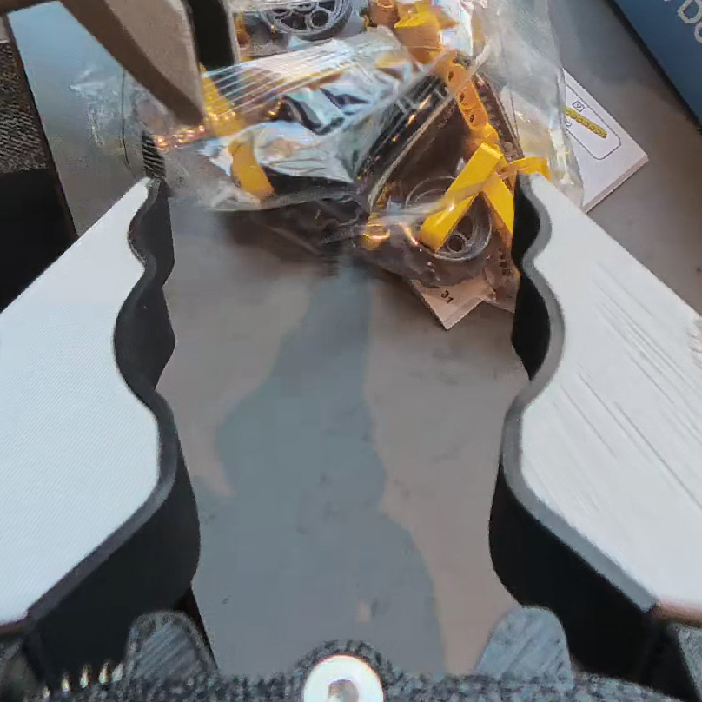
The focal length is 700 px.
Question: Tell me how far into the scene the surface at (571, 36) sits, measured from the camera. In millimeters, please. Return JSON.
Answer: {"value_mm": 291}

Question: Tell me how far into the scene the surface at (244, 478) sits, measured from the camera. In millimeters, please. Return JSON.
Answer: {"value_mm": 203}

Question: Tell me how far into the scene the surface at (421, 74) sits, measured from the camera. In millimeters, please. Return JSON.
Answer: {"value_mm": 209}

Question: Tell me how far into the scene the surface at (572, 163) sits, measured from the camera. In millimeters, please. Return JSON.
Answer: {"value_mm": 255}

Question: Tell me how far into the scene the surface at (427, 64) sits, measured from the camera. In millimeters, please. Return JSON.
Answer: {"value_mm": 210}

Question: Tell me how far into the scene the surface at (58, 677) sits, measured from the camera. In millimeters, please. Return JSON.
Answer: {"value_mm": 69}

